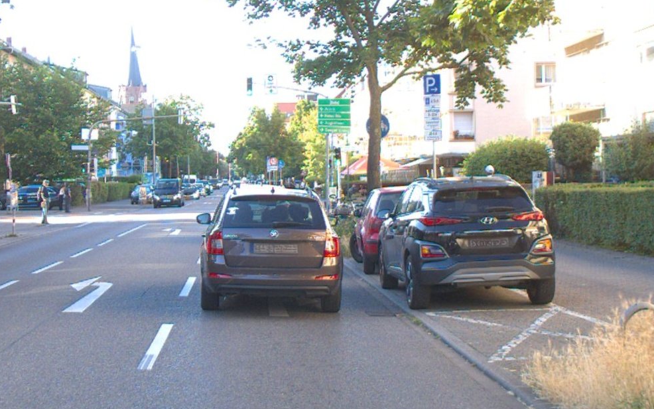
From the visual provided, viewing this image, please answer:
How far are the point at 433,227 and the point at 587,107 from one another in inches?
1194

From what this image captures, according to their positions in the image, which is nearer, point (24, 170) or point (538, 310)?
point (538, 310)

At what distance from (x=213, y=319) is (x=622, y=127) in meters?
25.6

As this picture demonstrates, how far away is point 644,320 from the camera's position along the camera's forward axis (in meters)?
8.35

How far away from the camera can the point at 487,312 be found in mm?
12814

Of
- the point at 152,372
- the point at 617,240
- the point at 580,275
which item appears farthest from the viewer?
the point at 617,240

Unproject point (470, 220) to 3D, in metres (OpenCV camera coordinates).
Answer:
(1.73, 0.18, 13.10)

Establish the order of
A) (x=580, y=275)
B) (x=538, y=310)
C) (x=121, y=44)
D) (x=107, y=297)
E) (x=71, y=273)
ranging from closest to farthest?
(x=538, y=310) → (x=107, y=297) → (x=580, y=275) → (x=71, y=273) → (x=121, y=44)

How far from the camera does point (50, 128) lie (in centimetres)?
7130

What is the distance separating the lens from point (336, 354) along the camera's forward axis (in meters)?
9.87

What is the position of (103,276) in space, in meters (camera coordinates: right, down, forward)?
(-3.65, 1.12, 17.33)

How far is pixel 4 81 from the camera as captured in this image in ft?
242

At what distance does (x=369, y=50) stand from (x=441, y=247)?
33.1 feet

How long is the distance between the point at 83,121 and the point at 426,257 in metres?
63.1

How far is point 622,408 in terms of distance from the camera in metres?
6.53

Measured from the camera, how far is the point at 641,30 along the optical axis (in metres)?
38.0

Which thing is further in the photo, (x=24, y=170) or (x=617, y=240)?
(x=24, y=170)

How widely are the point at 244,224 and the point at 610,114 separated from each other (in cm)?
3148

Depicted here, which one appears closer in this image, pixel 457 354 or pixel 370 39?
pixel 457 354

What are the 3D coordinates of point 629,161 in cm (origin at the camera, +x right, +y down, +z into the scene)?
(968, -132, 3506)

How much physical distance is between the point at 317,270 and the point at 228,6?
48.6ft

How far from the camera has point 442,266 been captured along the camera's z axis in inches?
517

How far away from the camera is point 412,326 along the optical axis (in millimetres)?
11969
